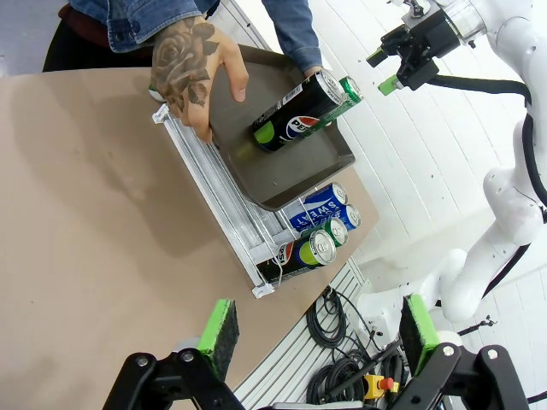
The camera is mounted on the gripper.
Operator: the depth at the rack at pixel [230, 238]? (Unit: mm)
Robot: Its depth is about 526 millimeters.
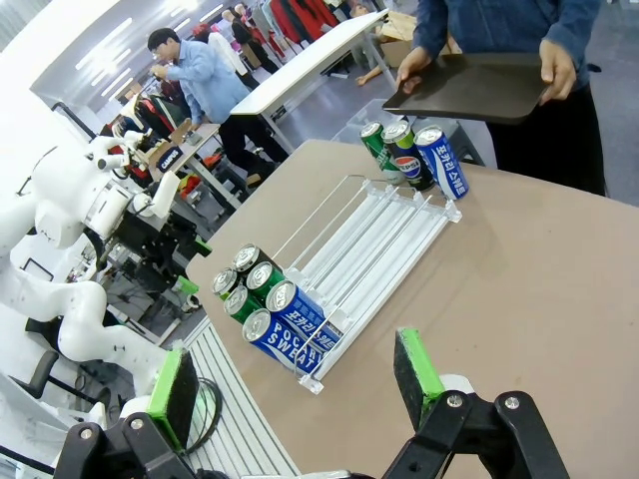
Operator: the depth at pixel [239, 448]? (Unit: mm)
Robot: Its depth is about 721 millimeters.
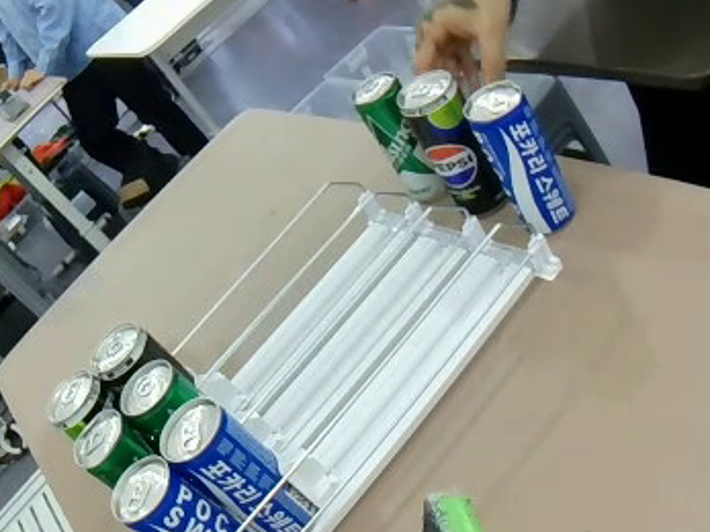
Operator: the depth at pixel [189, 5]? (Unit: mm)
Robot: Its depth is about 2035 millimeters.
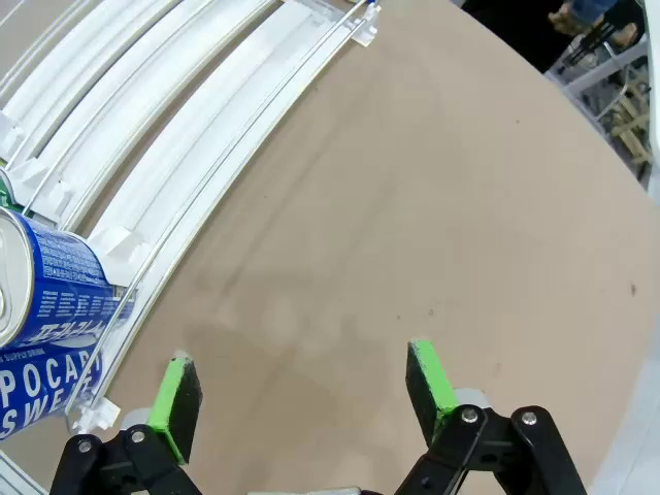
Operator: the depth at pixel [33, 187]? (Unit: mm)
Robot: Its depth is about 195 millimeters.
